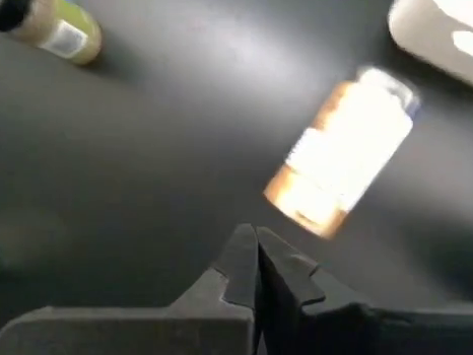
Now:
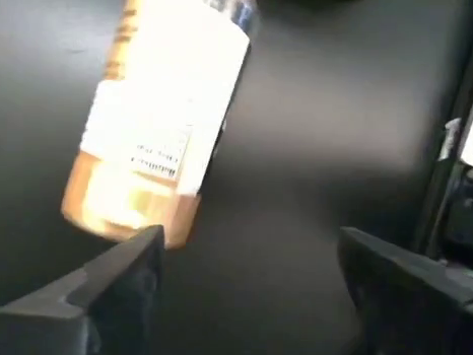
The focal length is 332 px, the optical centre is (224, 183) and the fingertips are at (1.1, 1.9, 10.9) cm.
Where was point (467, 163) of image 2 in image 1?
out of view
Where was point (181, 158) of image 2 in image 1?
[348, 189]
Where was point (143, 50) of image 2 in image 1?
[343, 119]
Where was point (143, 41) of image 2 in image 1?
[345, 114]
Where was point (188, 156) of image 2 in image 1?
[350, 188]
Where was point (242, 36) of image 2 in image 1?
[409, 122]
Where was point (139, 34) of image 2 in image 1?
[342, 109]
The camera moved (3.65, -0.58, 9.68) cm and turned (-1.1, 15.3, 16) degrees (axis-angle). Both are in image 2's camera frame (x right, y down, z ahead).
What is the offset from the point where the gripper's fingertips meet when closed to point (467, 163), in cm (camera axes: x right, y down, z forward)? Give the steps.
Same point in image 1: out of view, so can't triangulate
Estimated depth ≈ 19.4 cm
Right of the camera ≈ 14.4 cm
Down from the camera ≈ -1.2 cm
From the fingertips = (right, down, depth) - fingertips = (14.4, -1.2, 19.4) - (1.1, 1.9, 10.9) = (13.3, -3.1, 8.5) cm
Would the fingertips close on that exact spot? no
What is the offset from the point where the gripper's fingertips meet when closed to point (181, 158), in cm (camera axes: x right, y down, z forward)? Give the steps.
Same point in image 1: (348, 189)
Lens distortion: small
Corrected for the turn = (348, 189) rotated by (1.1, -15.3, -16) degrees = (251, 162)
Shift in x = 251 - 181 = 70 px
Pixels from centre = 251 - 224 = 27 px
Depth = (focal length · move right - pixels from centre · move ahead) / shift = (332 · 3.65 - 27 · 9.68) / 70 = (1211.8 - 261.36) / 70 = 950.44 / 70 = 13.6 cm
Right of the camera = (x - centre x) · depth / focal length = (181 - 224) · 13.6 / 332 = -1.8 cm
Down from the camera = (y - centre y) · depth / focal length = (158 - 183) · 13.6 / 332 = -1.0 cm
From the fingertips = (right, down, depth) - fingertips = (-1.8, -1.0, 13.6) - (1.1, 1.9, 10.9) = (-2.9, -2.9, 2.7) cm
Would the fingertips close on that exact spot? no
